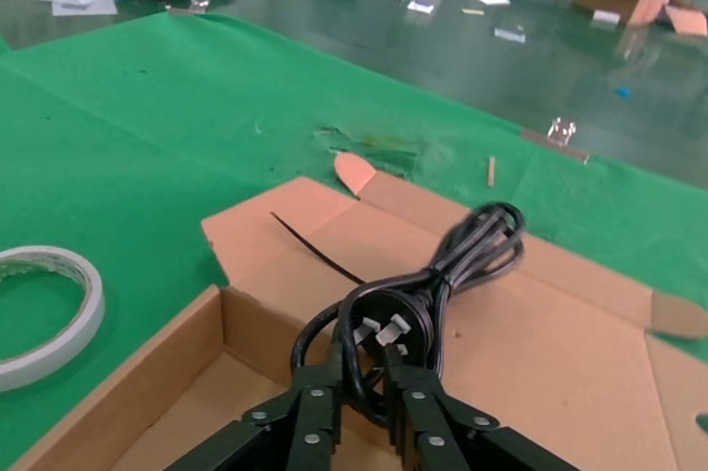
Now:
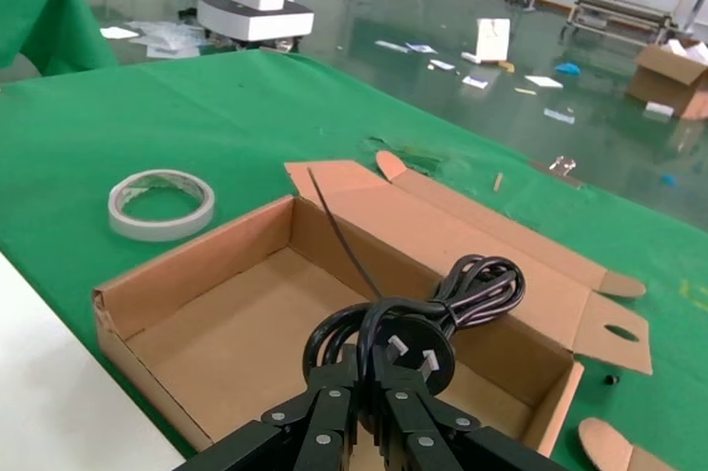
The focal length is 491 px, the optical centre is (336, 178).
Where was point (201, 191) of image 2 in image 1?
[81, 275]
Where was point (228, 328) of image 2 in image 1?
out of view
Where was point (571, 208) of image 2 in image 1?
[585, 195]
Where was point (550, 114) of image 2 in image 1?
[500, 34]
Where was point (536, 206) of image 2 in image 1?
[544, 200]
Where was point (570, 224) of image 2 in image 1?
[590, 222]
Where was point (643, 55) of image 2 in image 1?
out of view
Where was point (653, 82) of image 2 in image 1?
out of view
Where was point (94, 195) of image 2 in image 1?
out of view
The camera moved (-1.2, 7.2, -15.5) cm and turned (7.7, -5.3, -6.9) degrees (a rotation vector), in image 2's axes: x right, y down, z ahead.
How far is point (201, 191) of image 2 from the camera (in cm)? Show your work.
Same point in image 1: (81, 275)
Lens distortion: small
Without the rotation = (81, 275) rotated by (-7.7, 5.3, 6.9) degrees = (116, 311)
Disparity in y = 311 - 191 = 120 px
Pixels from centre = 311 - 178 = 133 px
Depth = (focal length · move down - pixels from centre · move ahead) / disparity = (491 · 7.2 - 133 · (-15.5)) / 120 = (3535.2 - (-2061.5)) / 120 = 5596.7 / 120 = 46.6 cm
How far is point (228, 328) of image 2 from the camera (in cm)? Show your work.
Same point in image 1: out of view, so can't triangulate
Depth ≈ 34.1 cm
